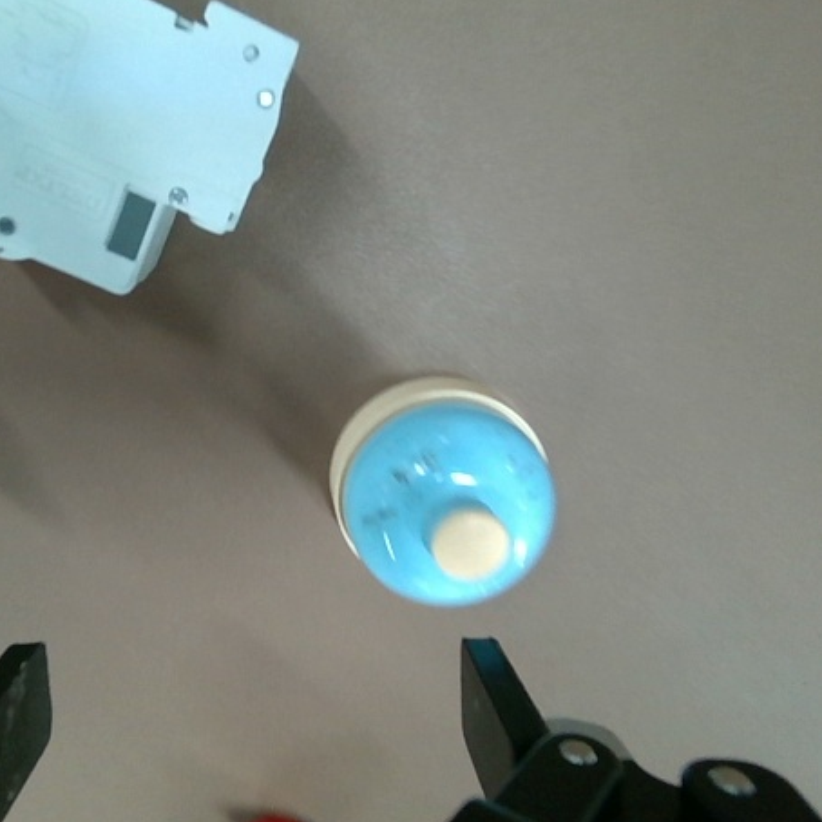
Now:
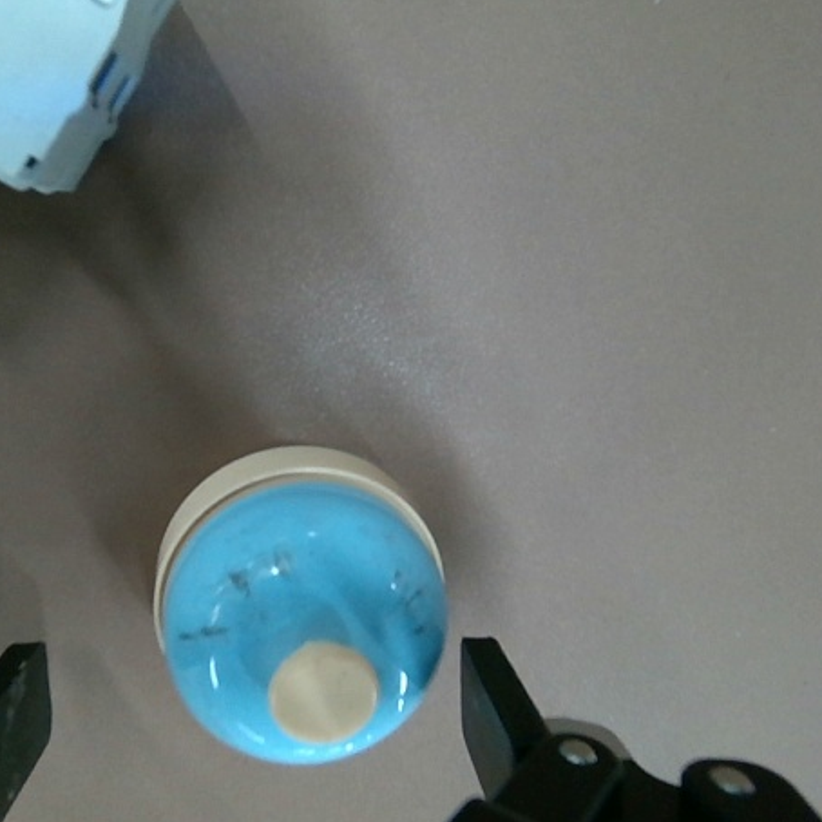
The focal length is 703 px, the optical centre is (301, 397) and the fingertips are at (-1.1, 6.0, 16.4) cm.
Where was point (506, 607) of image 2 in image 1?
[598, 479]
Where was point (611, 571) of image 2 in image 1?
[680, 441]
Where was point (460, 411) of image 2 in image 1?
[543, 334]
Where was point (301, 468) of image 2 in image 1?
[429, 394]
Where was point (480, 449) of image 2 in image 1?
[562, 361]
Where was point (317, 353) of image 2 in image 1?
[428, 307]
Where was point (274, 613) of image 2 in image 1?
[428, 495]
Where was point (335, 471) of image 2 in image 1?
[455, 393]
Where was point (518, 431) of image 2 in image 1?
[591, 343]
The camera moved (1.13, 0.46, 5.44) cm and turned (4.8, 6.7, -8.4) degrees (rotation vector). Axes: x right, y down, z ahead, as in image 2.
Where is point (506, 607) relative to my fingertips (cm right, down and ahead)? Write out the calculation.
In image 1: (598, 479)
Lens distortion: small
With the camera's turn undone = (598, 479) rotated by (-4.8, -6.7, 8.4) degrees = (491, 571)
Parallax in y = 571 - 607 = -36 px
Pixels from centre = 571 - 397 = 174 px
Depth = (focal length * move down - pixels from centre * move ahead) / parallax = (703 * 0.46 - 174 * 5.44) / (-36) = (323.38 - 946.56) / (-36) = -623.18 / (-36) = 17.3 cm
Right of the camera = (x - centre x) * depth / focal length = (506 - 301) * 17.3 / 703 = 5.0 cm
Down from the camera = (y - centre y) * depth / focal length = (607 - 397) * 17.3 / 703 = 5.2 cm
Offset = (right, down, depth) - fingertips = (5.0, 5.2, 17.3) - (-1.1, 6.0, 16.4) = (6.1, -0.8, 0.9) cm
If I closed now, would that point be between the fingertips? no
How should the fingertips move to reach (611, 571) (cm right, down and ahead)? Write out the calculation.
In image 1: (680, 441)
Lens distortion: small
With the camera's turn undone = (680, 441) rotated by (-4.8, -6.7, 8.4) degrees = (570, 544)
Parallax in x = 570 - 611 = -41 px
Pixels from centre = 570 - 301 = 269 px
Depth = (focal length * move right - pixels from centre * move ahead) / parallax = (703 * 1.13 - 269 * 5.44) / (-41) = (794.39 - 1463.36) / (-41) = -668.97 / (-41) = 16.3 cm
Right of the camera = (x - centre x) * depth / focal length = (611 - 301) * 16.3 / 703 = 7.2 cm
Down from the camera = (y - centre y) * depth / focal length = (571 - 397) * 16.3 / 703 = 4.0 cm
Offset = (right, down, depth) - fingertips = (7.2, 4.0, 16.3) - (-1.1, 6.0, 16.4) = (8.3, -2.0, -0.1) cm
If I closed now, would that point be between the fingertips? no
